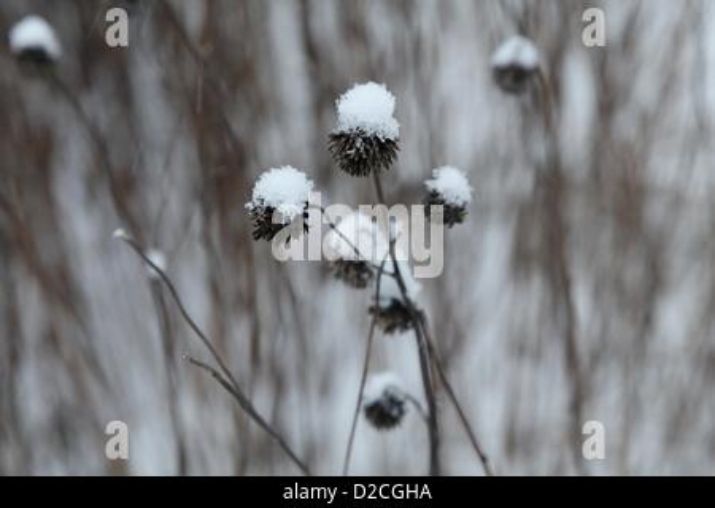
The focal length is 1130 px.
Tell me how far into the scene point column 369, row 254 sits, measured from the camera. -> 12.6 in.
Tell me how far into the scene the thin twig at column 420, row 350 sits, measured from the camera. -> 12.0 in.
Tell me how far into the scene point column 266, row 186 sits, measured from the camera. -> 11.3 in.
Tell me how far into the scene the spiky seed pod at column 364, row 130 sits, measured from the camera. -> 11.2 in.
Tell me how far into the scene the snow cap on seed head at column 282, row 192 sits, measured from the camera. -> 11.2 in.
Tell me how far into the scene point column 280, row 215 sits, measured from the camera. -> 11.2 in.
